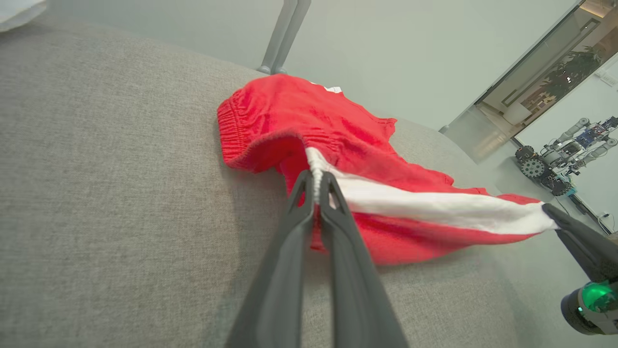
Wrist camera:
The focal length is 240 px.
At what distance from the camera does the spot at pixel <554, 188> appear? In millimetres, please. 2179 mm.
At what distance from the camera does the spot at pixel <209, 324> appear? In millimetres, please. 115 mm.
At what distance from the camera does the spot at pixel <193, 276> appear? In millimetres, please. 125 mm.
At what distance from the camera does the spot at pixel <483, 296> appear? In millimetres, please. 231 mm.
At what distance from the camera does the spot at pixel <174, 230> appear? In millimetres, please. 134 mm.
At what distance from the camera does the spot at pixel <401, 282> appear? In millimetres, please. 189 mm.
